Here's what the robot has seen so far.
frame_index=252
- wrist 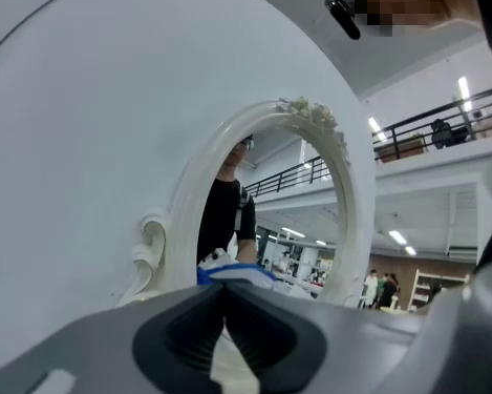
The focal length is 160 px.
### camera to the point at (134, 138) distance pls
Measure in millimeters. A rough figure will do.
226 mm from the camera.

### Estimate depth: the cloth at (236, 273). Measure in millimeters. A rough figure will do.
I'd estimate 249 mm.

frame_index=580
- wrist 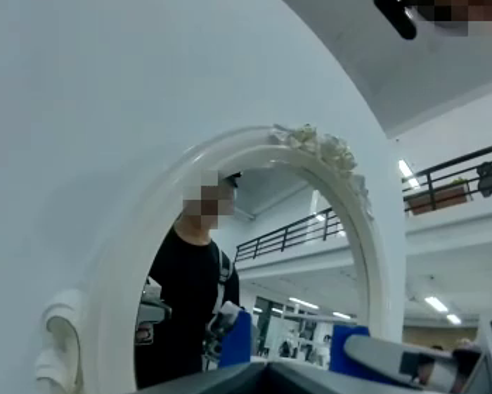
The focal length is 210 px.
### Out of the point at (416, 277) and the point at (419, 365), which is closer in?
Pretty sure it's the point at (419, 365).

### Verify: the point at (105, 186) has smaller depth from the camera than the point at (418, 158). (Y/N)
Y

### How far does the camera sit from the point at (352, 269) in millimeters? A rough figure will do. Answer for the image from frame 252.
Estimated at 427 mm.

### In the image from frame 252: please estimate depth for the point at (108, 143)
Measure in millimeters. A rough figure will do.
I'd estimate 204 mm.

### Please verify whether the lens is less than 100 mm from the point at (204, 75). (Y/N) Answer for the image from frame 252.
N

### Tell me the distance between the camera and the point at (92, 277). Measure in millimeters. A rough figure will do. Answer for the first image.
It's about 170 mm away.

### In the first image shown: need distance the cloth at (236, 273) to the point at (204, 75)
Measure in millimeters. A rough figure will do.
Straight line: 417 mm.

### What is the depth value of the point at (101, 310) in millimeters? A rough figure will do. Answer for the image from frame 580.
I'd say 158 mm.

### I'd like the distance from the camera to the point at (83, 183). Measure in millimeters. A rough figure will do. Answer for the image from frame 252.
Looks like 179 mm.

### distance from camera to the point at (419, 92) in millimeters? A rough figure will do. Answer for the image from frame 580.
2976 mm, roughly.

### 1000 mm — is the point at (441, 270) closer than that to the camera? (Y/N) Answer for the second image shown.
N

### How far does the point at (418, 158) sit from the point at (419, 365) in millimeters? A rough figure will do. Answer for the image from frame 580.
Approximately 4984 mm.

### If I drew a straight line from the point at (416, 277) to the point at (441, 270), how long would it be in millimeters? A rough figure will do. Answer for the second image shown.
Approximately 531 mm.

